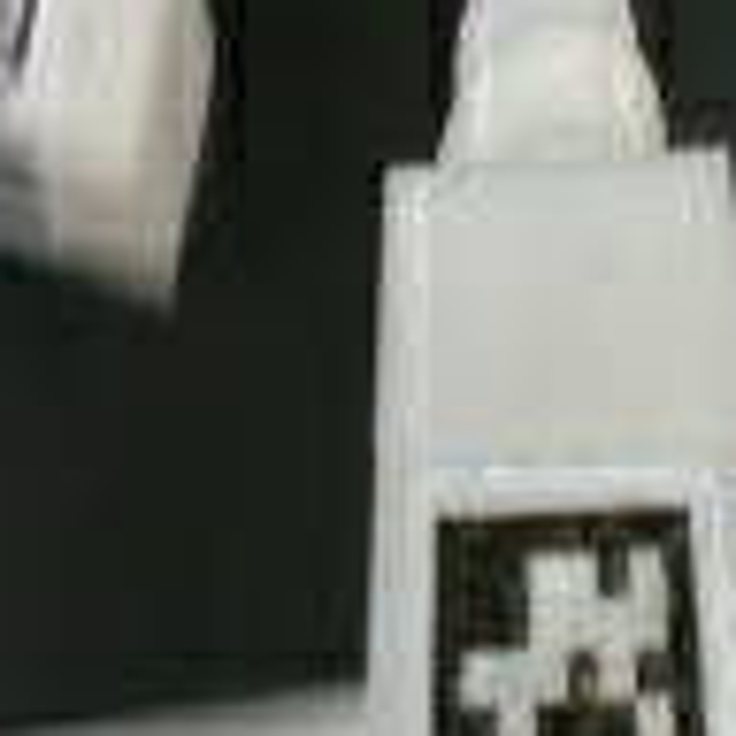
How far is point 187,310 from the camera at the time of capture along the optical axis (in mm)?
232

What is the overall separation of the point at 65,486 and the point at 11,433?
0.01 metres

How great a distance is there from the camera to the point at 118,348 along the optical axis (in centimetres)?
23.1

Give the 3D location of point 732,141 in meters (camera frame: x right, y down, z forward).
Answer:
(0.071, -0.025, 0.232)

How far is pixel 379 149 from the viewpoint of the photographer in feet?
0.77

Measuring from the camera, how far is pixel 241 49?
9.47 inches

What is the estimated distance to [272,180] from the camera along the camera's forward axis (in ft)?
0.77

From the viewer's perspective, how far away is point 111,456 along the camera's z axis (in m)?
0.23

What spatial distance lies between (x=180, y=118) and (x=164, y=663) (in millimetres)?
55

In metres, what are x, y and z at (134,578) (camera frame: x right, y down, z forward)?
(-0.042, 0.022, 0.223)

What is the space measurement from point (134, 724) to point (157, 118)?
60 millimetres

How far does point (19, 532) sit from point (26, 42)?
0.165 ft

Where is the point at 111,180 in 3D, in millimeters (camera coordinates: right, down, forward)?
(-42, -17, 207)

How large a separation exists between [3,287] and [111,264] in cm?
2.1

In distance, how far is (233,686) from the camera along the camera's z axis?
0.22 meters

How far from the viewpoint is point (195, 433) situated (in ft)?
0.74

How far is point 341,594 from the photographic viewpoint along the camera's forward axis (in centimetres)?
21.9

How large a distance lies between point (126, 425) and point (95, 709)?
0.097ft
